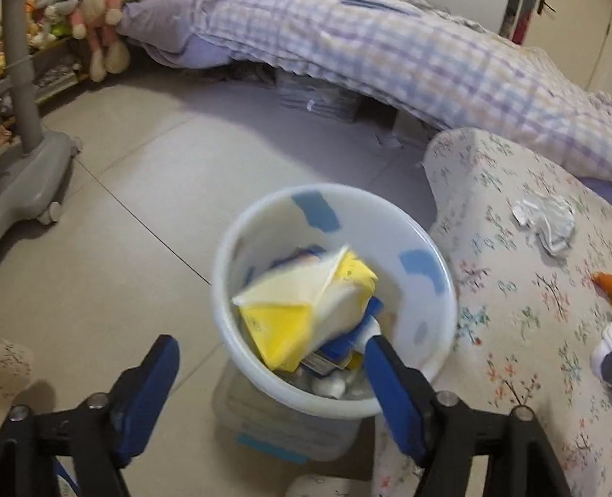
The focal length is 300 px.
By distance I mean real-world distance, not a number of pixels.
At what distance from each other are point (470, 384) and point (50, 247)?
792 mm

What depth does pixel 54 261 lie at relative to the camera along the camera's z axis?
49.1cm

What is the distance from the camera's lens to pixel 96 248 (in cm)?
52.8

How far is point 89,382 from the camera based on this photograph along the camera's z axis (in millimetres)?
374

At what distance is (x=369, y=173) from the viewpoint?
76.8 centimetres

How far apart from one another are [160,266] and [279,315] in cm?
41.8

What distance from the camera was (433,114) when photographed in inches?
19.71

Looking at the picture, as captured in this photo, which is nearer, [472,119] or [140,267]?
[472,119]

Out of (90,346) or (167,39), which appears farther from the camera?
(167,39)

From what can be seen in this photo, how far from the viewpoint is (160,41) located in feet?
2.572

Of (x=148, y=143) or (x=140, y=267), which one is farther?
(x=148, y=143)

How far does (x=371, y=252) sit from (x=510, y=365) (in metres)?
0.171

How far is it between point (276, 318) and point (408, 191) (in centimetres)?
65.2

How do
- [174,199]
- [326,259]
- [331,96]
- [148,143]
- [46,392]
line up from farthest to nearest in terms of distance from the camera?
[331,96], [148,143], [174,199], [46,392], [326,259]

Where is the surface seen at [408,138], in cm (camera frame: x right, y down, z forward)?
(33.3, -35.1, 87.2)

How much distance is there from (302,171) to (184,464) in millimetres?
677

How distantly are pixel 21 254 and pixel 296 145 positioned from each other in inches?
31.33

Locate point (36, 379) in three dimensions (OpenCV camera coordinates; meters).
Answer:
(-0.497, 0.243, 0.343)

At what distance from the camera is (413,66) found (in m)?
0.465

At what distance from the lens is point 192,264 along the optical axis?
0.541m

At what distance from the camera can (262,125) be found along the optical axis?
84.0 cm

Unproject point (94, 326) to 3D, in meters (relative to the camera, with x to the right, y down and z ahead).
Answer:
(-0.386, 0.141, 0.434)

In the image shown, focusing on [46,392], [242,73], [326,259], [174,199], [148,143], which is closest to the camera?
[326,259]
